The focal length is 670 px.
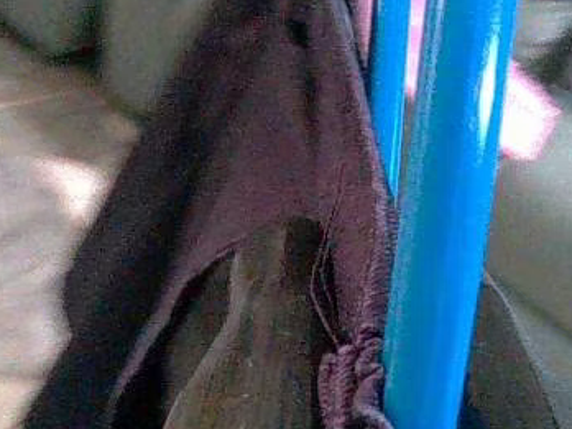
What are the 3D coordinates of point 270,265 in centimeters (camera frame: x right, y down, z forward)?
(-0.2, 0.6, 7.7)

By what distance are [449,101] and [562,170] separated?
960mm

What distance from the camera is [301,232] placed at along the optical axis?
0.273ft

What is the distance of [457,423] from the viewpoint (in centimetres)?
6.0

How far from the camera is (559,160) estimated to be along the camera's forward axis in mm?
937

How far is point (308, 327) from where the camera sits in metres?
0.07

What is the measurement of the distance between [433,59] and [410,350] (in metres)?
0.03

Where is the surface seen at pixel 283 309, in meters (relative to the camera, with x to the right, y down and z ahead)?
(0.000, 0.010, 0.070)

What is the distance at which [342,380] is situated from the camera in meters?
0.06

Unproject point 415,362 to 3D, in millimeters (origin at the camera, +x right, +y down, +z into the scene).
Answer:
(11, 13, 56)

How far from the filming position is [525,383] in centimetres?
6.4

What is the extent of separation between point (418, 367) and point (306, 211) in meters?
0.04

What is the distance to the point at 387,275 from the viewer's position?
6.8cm

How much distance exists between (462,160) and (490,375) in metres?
0.02

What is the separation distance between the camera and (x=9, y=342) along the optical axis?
34.56 inches

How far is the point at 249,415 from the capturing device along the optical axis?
60 mm
